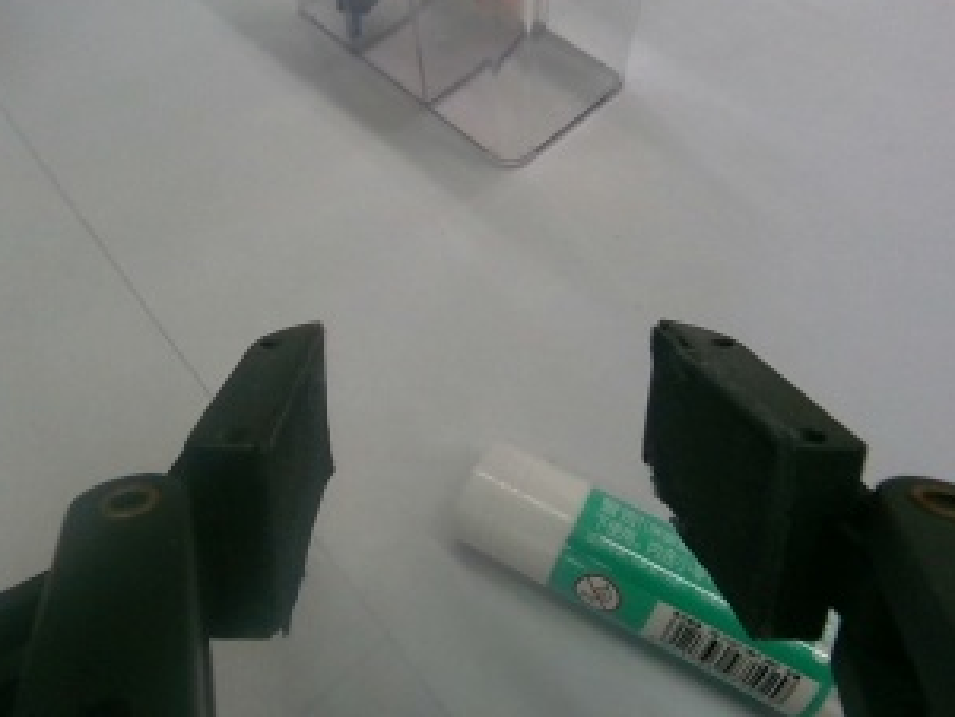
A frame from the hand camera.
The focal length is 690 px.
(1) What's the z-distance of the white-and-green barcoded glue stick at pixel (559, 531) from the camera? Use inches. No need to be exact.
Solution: ~6 in.
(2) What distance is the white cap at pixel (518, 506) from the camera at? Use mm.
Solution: ~155 mm.
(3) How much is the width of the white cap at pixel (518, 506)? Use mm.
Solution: ~24 mm.
